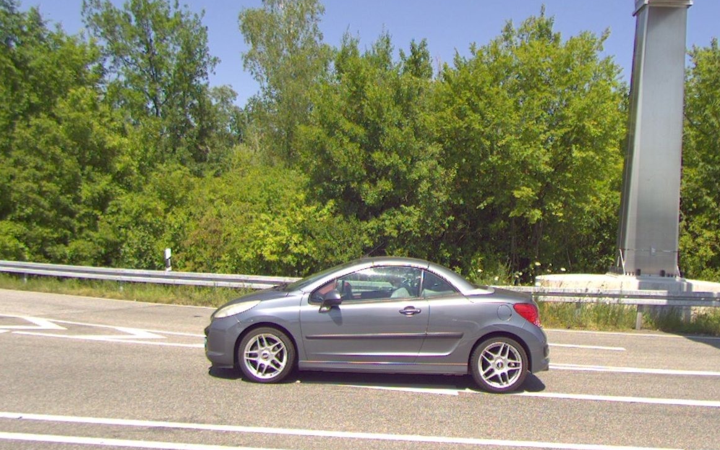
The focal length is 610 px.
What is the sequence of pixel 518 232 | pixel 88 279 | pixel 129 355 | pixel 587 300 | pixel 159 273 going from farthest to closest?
1. pixel 518 232
2. pixel 88 279
3. pixel 159 273
4. pixel 587 300
5. pixel 129 355

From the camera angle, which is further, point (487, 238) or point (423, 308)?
point (487, 238)

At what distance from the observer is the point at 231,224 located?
19.7 metres

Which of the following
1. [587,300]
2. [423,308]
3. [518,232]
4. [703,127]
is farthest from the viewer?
[518,232]

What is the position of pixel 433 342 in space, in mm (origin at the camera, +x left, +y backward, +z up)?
(-796, -6524, -1228)

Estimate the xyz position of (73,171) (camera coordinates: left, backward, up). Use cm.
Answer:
(907, -1968, 161)

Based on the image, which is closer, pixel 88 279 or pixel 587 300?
pixel 587 300

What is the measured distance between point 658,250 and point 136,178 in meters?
15.5

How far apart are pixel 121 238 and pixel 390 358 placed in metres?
15.4

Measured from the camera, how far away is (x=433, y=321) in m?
6.49

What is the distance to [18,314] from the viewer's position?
11.9 metres

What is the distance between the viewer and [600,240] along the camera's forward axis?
2202 cm

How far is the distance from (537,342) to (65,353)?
237 inches

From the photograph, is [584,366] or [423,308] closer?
[423,308]

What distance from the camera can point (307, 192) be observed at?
17.5 meters

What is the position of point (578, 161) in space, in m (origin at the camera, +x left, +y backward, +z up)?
(-5.72, -15.90, 1.60)

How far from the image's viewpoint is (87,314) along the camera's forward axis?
12.1 m

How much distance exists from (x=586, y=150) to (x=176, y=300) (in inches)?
431

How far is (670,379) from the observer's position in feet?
24.3

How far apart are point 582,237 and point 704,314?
25.7 ft

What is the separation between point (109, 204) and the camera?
68.3ft

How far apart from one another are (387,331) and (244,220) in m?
13.3

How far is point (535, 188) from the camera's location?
705 inches
